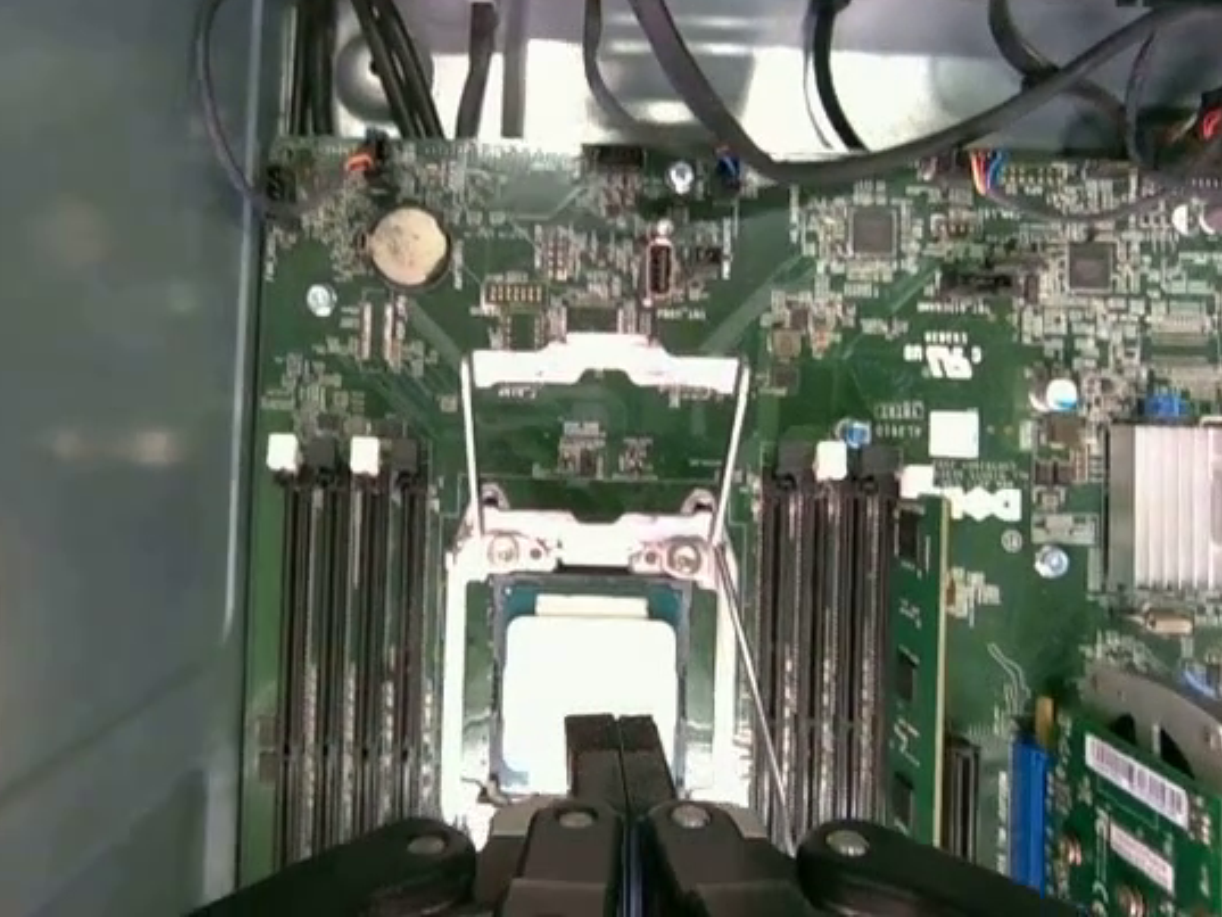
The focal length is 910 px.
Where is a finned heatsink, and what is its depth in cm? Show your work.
Position in the image: (1204, 504)
Endpoints: (1211, 590), (1214, 428)
Size in pixels = sqrt((1214 - 1211)^2 + (590 - 428)^2) = 162 px
Real size: about 4.1 cm
Depth = focal length * real size / size in pixels = 910 * 4.1 / 162 = 23.0 cm
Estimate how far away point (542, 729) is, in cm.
22.7
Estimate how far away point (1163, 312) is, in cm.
23.8
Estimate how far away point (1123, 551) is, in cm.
22.9
